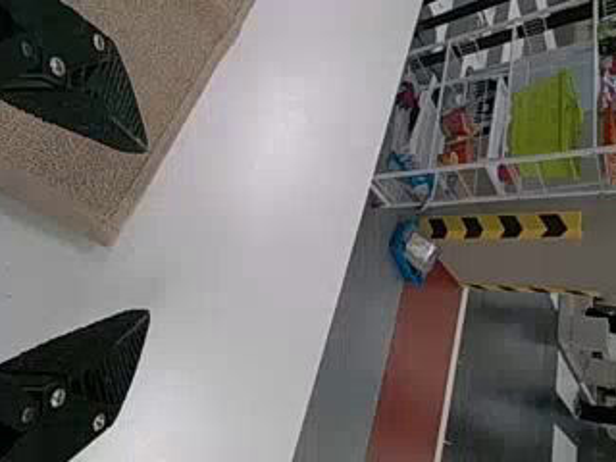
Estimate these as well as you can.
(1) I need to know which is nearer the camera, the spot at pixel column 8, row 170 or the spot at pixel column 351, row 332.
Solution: spot at pixel column 8, row 170
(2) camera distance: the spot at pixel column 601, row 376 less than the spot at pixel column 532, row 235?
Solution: no
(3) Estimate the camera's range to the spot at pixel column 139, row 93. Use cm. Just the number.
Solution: 26.9
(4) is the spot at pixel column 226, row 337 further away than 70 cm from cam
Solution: no
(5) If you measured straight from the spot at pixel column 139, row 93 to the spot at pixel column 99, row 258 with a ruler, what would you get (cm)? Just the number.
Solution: 11.0
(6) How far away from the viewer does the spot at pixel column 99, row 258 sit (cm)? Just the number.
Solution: 24.9
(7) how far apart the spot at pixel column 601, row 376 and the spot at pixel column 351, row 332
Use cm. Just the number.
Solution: 688.0
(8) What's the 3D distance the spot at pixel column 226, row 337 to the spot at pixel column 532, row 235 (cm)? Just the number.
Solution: 209.3
